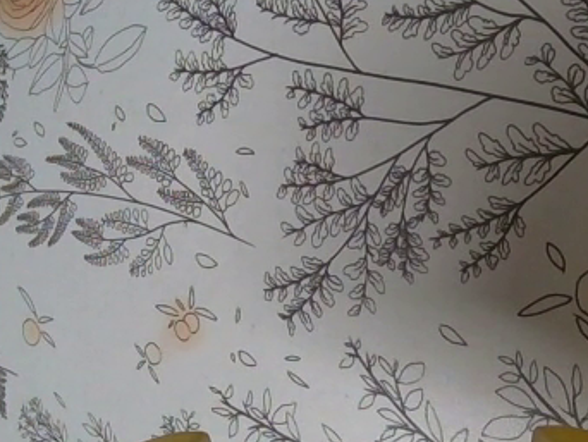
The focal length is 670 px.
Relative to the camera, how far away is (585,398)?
0.10 metres

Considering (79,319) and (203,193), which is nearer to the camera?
(203,193)

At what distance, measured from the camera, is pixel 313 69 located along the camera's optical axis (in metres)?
0.13

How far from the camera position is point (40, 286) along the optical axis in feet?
0.64

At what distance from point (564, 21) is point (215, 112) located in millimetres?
77

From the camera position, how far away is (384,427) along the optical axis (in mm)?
128

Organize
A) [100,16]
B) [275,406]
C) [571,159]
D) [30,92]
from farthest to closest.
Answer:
[30,92]
[100,16]
[275,406]
[571,159]

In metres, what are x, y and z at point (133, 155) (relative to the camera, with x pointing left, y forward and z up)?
(0.039, 0.167, 0.016)

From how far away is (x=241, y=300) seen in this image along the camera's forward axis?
0.487 feet

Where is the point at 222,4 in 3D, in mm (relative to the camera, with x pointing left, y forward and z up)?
(15, 145, 47)

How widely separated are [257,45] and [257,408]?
0.254 feet

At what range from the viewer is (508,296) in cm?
11.0

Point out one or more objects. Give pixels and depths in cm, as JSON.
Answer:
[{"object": "floral tablecloth", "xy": [375, 49], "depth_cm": 12.3}]

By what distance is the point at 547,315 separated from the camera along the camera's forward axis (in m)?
0.11

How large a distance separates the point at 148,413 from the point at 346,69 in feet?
0.33

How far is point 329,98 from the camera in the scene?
130mm

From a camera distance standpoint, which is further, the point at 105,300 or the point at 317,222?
the point at 105,300
